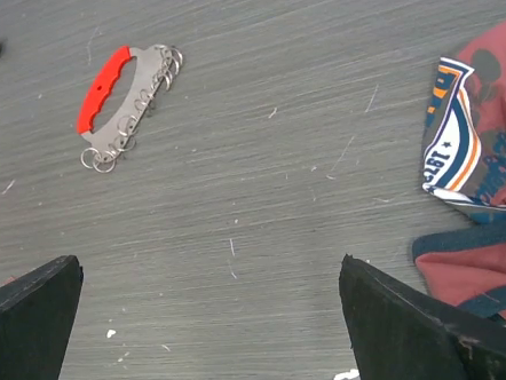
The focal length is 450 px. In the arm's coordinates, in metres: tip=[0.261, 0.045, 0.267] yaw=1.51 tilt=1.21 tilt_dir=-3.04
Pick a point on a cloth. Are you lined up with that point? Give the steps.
Cloth: at (504, 148)
Going straight down, the gripper lands at: (331, 319)
Offset right in the image ≈ 0.140 m
Offset up in the image ≈ 0.118 m
Image right, in the arm's axes = (cos(yaw), sin(yaw)) = (cos(1.51), sin(1.51)) = (0.061, 0.998)
Image up, in the arm's axes = (-sin(yaw), cos(yaw)) = (-0.998, 0.061)
Move = offset right × image right + offset up × image up = 0.140 × (0.061, 0.998) + 0.118 × (-0.998, 0.061) = (-0.109, 0.147) m
Target = tip + move = (0.261, 0.045) + (-0.109, 0.147) = (0.152, 0.192) m
Length of the move = √((-0.109)² + 0.147²) = 0.183 m
Lined up (within 0.02 m)? 0.183 ≥ 0.02, so no
